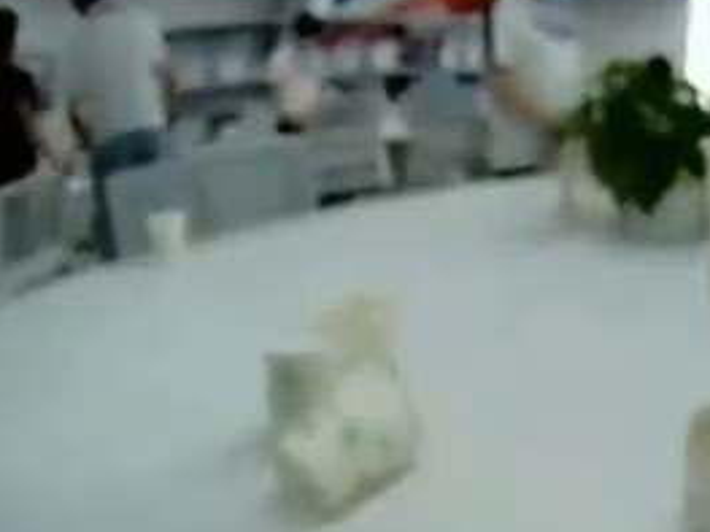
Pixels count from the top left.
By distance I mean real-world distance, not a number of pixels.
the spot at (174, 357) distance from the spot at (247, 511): 29.8 cm
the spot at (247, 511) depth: 36.9 cm
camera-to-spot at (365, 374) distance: 39.7 cm
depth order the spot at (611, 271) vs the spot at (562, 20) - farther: the spot at (562, 20)
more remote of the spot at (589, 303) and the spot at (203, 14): the spot at (203, 14)
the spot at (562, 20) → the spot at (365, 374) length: 166.2 cm
